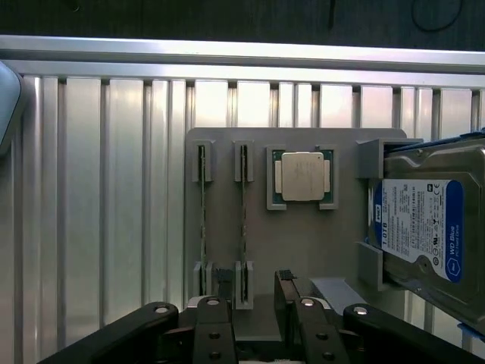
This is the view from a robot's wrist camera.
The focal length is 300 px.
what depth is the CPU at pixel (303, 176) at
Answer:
26.4 cm
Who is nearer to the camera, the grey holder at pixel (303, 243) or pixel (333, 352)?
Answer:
Pixel (333, 352)
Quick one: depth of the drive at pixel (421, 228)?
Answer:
19.8 cm
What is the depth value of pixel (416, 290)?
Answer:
20.5 cm
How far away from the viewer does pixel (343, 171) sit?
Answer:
28.0 cm
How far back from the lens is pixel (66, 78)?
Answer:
27.8 cm
